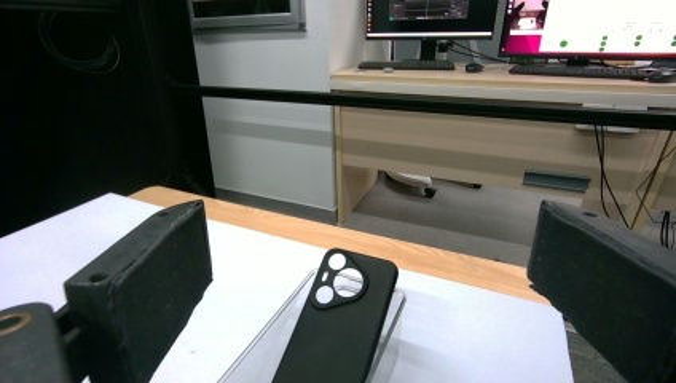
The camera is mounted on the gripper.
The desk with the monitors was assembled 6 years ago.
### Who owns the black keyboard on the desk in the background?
Can't tell from the photo.

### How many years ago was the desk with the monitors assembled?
It was assembled 6 years ago.

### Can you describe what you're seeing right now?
A black phone-shaped item with round camera openings rests on a clear support on a white surface between your dark gripper fingers, with a desk holding two monitors and keyboards in the background.

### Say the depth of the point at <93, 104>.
141 cm from the camera.

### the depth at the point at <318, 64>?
148 cm from the camera.

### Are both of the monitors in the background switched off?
No, both monitors are lit up.

